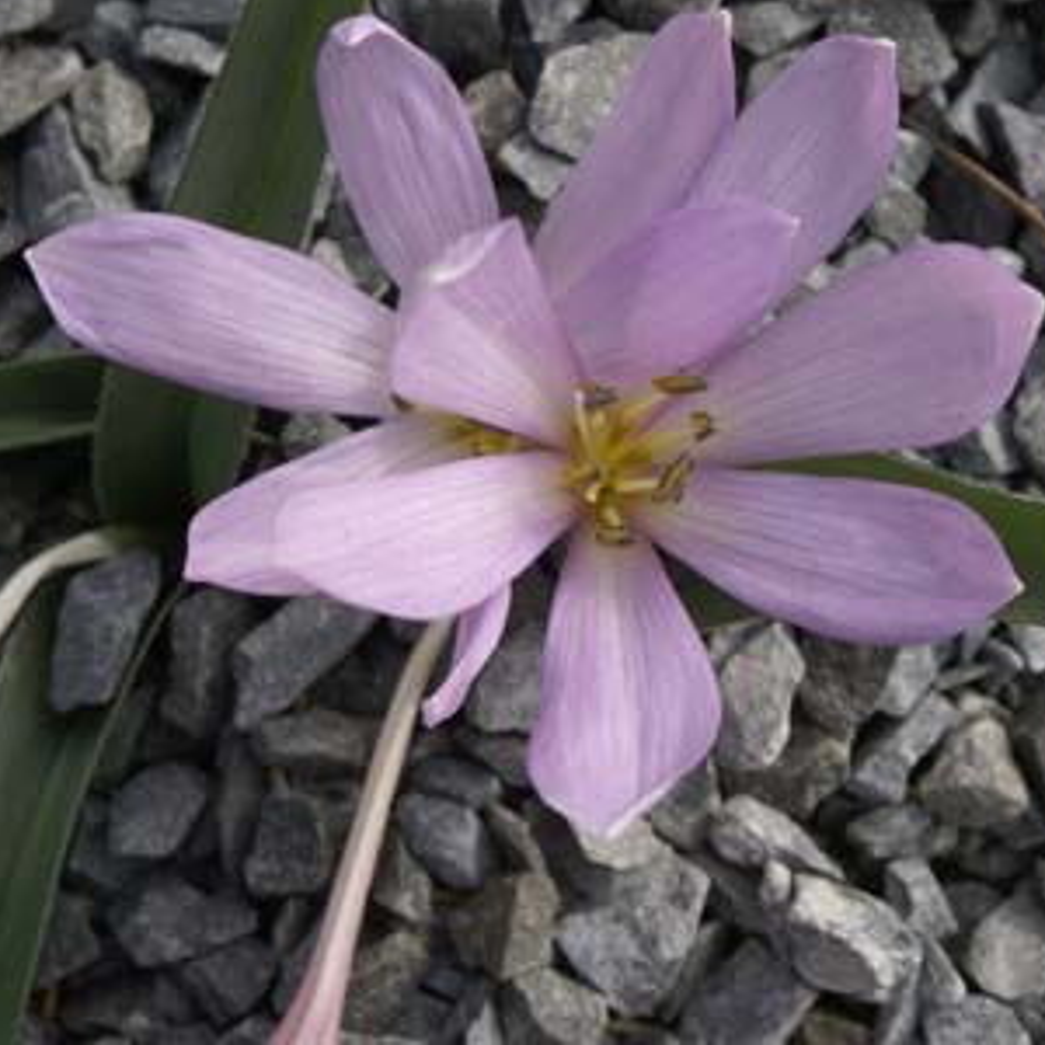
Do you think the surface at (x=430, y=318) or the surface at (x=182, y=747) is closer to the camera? the surface at (x=430, y=318)
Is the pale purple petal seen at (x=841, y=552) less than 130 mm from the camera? nope
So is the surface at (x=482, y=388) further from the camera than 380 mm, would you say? nope
